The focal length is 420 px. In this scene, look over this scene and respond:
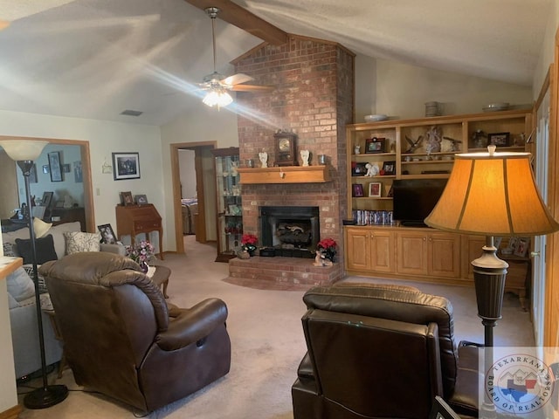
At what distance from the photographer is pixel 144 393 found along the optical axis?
255cm

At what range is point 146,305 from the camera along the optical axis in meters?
2.46

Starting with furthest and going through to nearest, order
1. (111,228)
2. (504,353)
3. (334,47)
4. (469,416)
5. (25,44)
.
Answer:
(111,228) > (334,47) > (25,44) > (504,353) > (469,416)

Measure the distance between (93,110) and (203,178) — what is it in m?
2.62

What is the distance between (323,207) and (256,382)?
3032 millimetres

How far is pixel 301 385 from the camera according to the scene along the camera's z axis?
220 centimetres

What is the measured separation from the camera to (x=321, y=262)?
548 cm

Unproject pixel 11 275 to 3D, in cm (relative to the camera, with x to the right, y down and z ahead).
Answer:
(-202, 50, 319)

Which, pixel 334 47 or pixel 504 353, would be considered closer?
pixel 504 353

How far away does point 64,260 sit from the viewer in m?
2.63

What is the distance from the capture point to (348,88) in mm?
5793

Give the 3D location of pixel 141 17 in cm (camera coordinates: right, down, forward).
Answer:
(-138, -193, 426)

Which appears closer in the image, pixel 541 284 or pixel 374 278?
pixel 541 284

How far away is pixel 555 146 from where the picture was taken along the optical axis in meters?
2.15

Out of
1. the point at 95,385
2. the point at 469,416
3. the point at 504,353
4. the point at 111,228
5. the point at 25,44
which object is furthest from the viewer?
the point at 111,228

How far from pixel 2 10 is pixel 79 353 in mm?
2039

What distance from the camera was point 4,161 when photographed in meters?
8.10

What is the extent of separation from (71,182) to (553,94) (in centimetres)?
728

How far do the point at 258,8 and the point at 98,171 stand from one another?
3868 mm

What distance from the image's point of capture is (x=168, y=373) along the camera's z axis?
2639 millimetres

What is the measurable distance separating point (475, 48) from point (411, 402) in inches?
116

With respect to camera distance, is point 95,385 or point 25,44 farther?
point 25,44

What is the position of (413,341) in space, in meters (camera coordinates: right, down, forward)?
(0.52, 0.51, 1.63)
